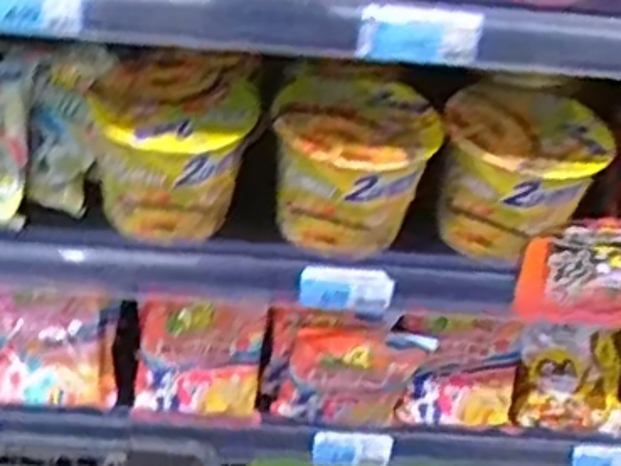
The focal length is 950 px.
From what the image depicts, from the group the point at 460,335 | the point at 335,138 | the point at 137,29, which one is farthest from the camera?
the point at 460,335

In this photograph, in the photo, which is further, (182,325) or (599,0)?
(182,325)

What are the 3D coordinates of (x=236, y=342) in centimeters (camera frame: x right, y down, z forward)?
(-7.1, 10.4, 90.7)

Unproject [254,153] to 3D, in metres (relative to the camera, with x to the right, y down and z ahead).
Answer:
(-0.048, -0.068, 0.814)

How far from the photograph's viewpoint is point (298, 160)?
750 millimetres

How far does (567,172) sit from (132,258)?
0.36 m

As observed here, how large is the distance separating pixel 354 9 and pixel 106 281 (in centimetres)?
32.4

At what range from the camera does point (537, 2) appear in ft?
2.21

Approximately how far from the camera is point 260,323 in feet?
2.94

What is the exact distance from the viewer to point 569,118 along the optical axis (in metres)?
0.82

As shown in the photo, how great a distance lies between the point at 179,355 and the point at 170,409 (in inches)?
2.53

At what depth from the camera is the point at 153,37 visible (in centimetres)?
66.0

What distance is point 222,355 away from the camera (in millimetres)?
910

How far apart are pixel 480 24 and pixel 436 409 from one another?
0.44m

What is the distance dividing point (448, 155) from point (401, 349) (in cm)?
19.6

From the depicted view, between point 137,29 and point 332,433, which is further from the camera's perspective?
point 332,433

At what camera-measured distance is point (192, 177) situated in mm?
749

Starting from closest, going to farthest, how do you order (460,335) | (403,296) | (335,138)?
(335,138), (403,296), (460,335)

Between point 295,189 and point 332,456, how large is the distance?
1.059 ft

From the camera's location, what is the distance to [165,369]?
3.000ft

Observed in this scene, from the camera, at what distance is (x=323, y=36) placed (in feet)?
2.17

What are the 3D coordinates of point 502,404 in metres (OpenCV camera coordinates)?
(0.188, 0.169, 0.969)
